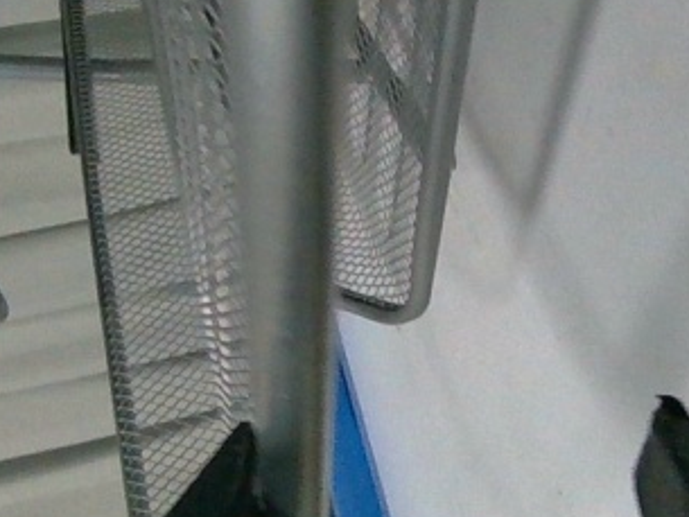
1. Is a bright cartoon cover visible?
no
